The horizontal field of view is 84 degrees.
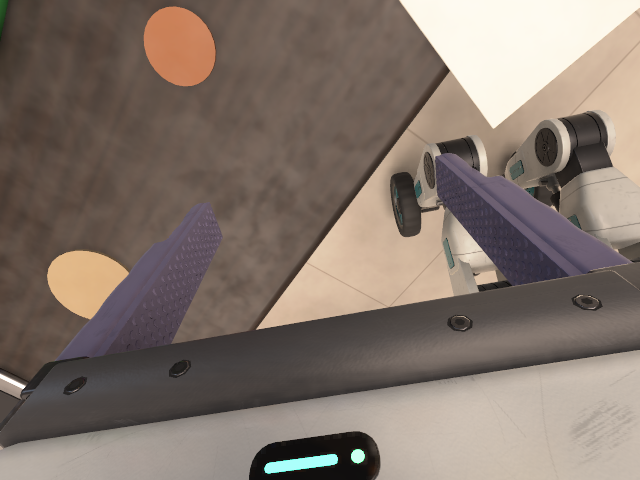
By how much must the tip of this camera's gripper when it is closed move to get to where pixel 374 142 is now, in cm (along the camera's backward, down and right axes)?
(-20.0, -8.7, 6.0)

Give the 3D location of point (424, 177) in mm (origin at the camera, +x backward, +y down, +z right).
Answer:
(-883, -154, 258)

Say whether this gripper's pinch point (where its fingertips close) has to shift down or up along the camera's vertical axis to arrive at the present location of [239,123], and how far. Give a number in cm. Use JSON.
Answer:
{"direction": "up", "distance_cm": 10.5}

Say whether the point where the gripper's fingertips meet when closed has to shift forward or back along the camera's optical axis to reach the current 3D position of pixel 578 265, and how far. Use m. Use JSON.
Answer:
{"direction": "back", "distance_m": 0.113}

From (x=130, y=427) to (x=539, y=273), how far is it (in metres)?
0.111

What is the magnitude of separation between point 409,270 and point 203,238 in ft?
4.240

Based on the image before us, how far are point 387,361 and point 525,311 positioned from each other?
2.9 centimetres

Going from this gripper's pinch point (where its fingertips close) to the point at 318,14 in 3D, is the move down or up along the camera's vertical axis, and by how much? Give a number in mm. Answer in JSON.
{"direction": "up", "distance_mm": 195}

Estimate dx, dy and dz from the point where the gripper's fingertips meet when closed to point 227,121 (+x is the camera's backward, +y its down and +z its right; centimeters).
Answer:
(-18.7, -10.7, -10.4)

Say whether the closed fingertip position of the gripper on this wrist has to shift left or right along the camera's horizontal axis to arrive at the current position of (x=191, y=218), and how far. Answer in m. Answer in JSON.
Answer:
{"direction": "left", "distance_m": 0.069}

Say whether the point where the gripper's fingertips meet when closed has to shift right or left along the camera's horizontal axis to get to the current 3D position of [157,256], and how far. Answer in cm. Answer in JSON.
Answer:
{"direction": "left", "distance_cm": 7.1}

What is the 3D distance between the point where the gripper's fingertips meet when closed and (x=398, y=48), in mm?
243

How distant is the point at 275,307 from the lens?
4.867 ft

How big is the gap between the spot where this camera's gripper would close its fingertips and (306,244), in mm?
266

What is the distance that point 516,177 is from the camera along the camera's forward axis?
0.948m

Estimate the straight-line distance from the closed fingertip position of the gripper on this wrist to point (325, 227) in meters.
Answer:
0.253

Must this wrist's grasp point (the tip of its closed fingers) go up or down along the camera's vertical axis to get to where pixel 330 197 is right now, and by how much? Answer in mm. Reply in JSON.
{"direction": "up", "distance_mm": 28}

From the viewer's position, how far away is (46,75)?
36.9 centimetres

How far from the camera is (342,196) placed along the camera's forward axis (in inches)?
17.26

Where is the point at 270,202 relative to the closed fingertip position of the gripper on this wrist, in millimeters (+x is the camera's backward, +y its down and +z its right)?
(-234, -22, -63)
